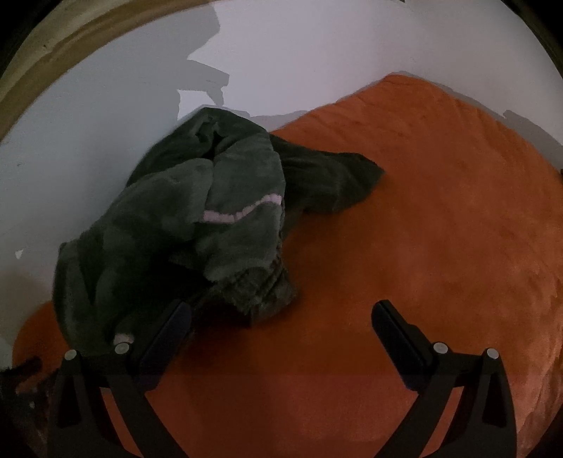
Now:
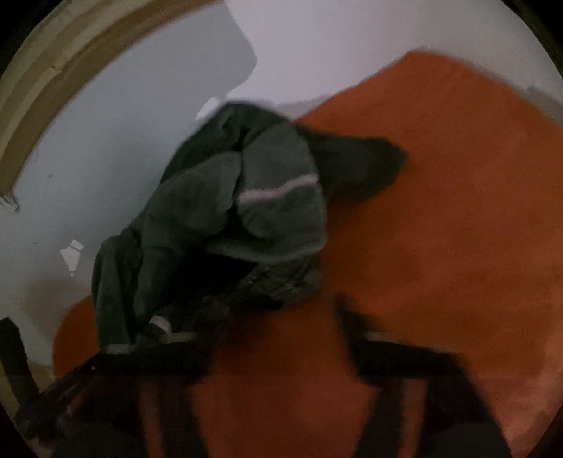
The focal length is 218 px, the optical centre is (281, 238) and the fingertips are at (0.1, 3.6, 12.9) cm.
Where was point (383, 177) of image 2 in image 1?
[357, 193]
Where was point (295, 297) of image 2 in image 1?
[265, 312]
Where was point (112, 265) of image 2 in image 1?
[75, 267]
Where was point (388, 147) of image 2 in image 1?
[362, 164]
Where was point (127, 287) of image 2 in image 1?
[90, 292]
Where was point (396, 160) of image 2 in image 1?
[370, 176]
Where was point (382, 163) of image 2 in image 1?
[356, 179]
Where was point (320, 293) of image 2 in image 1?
[291, 308]
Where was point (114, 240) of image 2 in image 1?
[76, 242]
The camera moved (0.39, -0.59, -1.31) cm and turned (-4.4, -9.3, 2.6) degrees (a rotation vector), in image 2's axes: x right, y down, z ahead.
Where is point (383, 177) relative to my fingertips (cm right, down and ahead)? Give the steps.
In image 1: (357, 193)
Lens distortion: too large to triangulate
Depth ≈ 27.1 cm
Right of the camera ≈ 14.2 cm
Down from the camera ≈ -8.4 cm
Offset = (right, down, depth) - fingertips = (14.2, -8.4, 27.1) - (0.1, 3.6, 12.9) = (14.1, -12.0, 14.2) cm
Is that point where the fingertips would close? no
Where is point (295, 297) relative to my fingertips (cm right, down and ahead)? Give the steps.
In image 1: (265, 312)
Lens distortion: small
Without the rotation = (265, 312) rotated by (4.4, 9.3, -2.6) degrees = (303, 294)
Shift in x = 303 - 295 = 8 px, too small to triangulate
Depth ≈ 22.3 cm
Right of the camera ≈ 1.5 cm
Down from the camera ≈ 6.2 cm
Offset = (right, down, depth) - fingertips = (1.5, 6.2, 22.3) - (0.1, 3.6, 12.9) = (1.4, 2.6, 9.4) cm
Is that point where the fingertips would close? no
